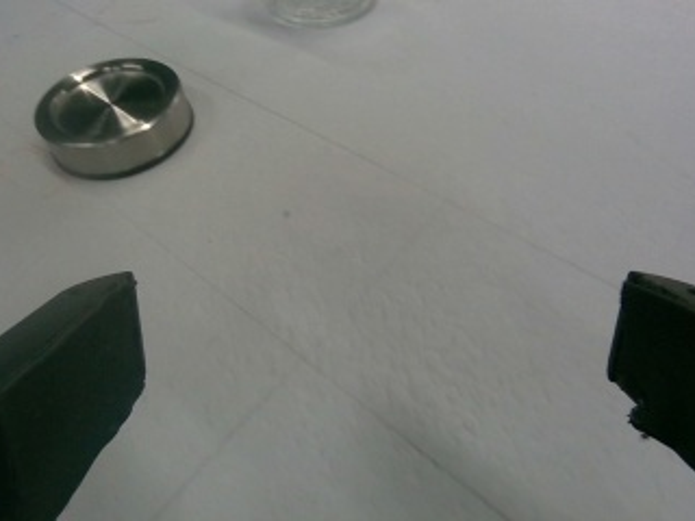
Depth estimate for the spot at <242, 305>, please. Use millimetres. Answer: ~180 mm
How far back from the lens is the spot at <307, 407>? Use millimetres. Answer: ~157 mm
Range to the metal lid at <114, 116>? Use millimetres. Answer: ~225 mm
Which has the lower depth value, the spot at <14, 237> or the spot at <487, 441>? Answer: The spot at <487, 441>
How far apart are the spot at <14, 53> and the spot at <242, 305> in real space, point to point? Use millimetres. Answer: ~253 mm
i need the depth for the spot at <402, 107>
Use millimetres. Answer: ~247 mm
